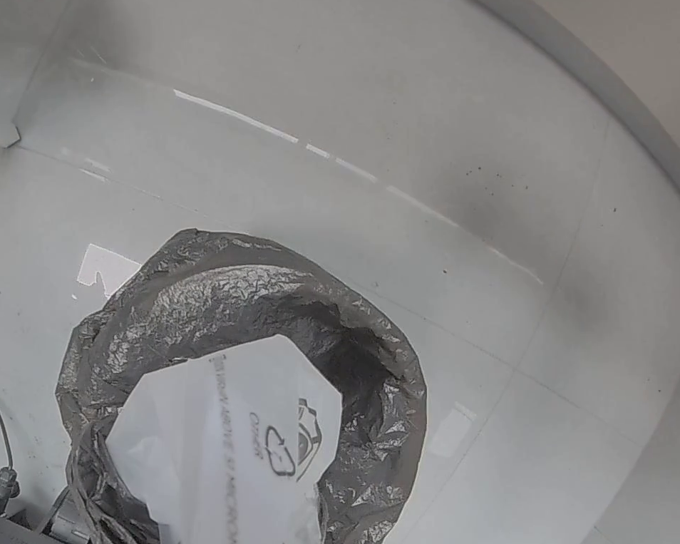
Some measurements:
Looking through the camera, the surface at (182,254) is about 22.4 cm away.
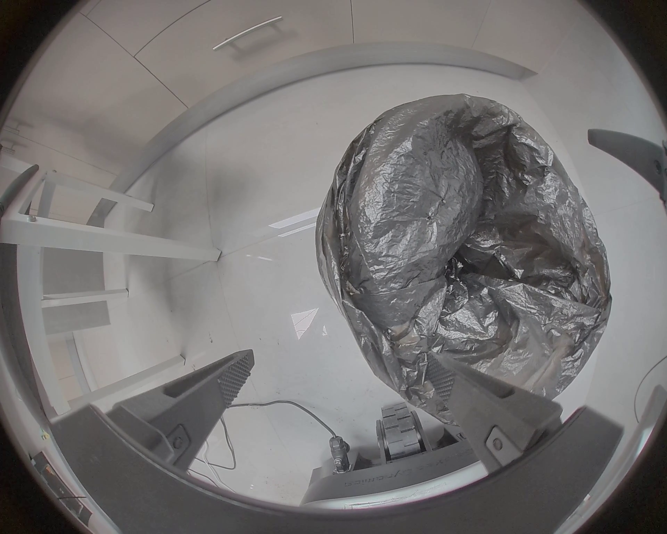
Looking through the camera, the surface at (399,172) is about 9.1 cm away.
